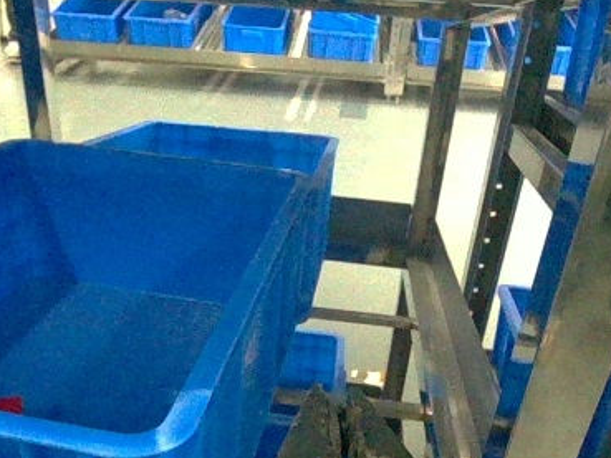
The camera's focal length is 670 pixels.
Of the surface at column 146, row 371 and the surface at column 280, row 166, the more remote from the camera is the surface at column 280, row 166.
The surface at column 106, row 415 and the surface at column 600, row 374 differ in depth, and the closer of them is the surface at column 600, row 374.
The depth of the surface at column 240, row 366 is 0.39 meters.
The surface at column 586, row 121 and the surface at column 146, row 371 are 0.45 meters apart.
